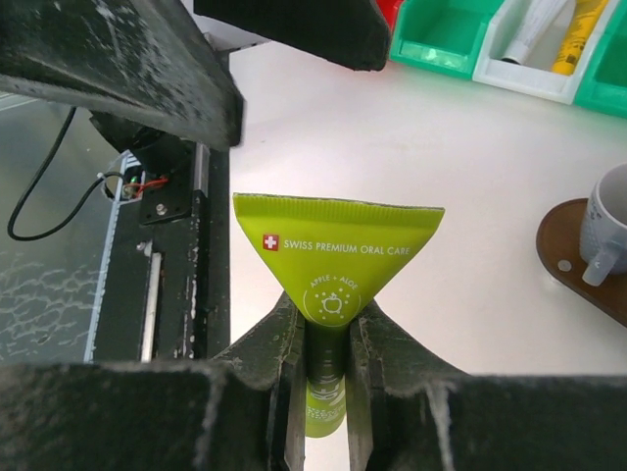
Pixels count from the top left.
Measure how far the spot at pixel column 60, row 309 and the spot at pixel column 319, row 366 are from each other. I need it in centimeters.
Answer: The distance is about 51.3 centimetres.
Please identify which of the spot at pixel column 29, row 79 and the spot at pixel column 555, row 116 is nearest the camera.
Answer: The spot at pixel column 29, row 79 is in front.
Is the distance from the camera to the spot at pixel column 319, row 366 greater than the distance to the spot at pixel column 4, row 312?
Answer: no
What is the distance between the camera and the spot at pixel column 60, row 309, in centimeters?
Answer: Roughly 51.4 centimetres from the viewpoint.
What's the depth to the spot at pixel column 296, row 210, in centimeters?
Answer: 9.0 centimetres or so.
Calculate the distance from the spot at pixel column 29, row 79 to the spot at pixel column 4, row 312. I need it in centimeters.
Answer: About 56.2 centimetres apart.
